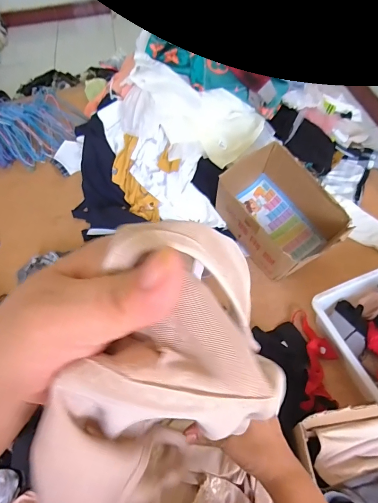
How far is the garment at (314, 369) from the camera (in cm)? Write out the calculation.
Endpoints: (304, 312), (316, 412)
Physical size ≈ 24.6 cm
Size in the image = √((316 − 304)² + (412 − 312)²) = 101 px
Focal length ≈ 340 px
Distance from the camera = focal length × physical size / size in the image = 340 × 24.6 / 101 = 82.8 cm
